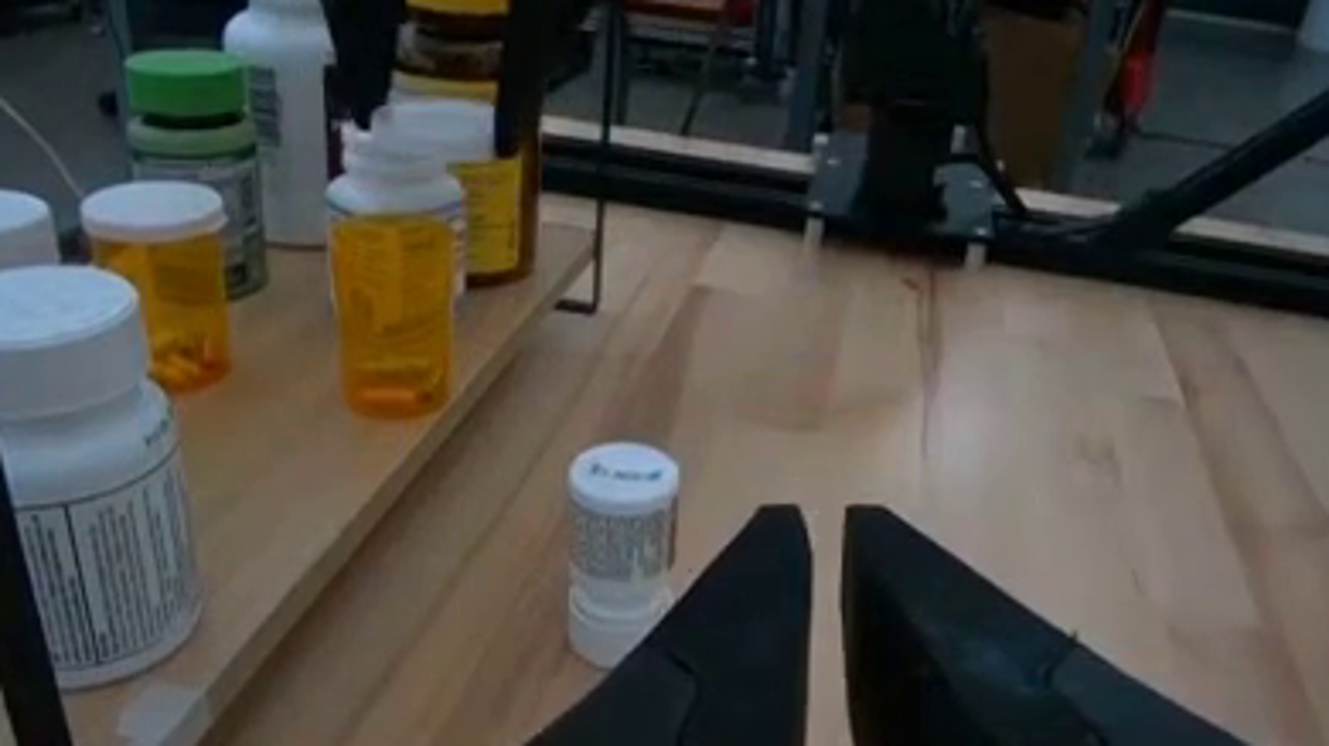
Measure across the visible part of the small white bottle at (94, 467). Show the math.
True span ≈ 10.1 cm
Endpoints: (45, 268), (145, 668)
Apparent span = √((145 − 45)² + (668 − 268)²) = 412 px
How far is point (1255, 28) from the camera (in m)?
5.023
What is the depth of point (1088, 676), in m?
0.071
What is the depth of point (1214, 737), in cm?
6.3
